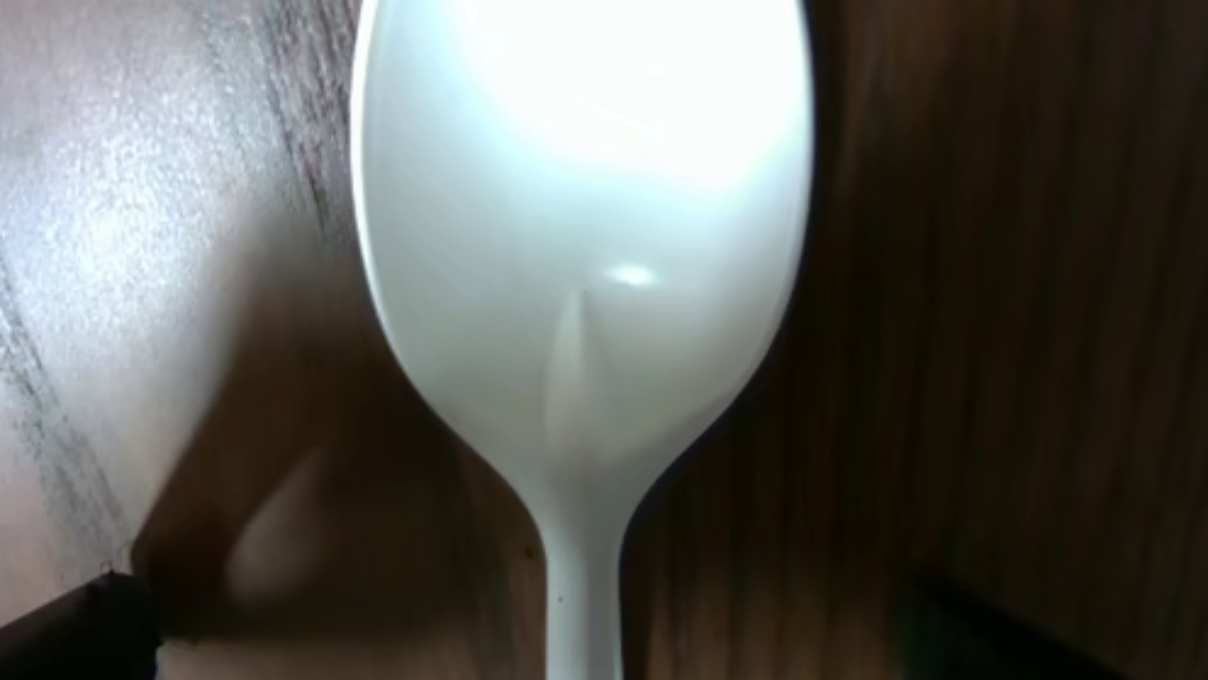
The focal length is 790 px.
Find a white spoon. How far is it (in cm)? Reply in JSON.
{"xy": [583, 81], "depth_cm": 6.5}
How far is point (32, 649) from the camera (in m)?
0.075
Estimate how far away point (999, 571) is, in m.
0.093
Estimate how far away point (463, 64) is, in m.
0.064
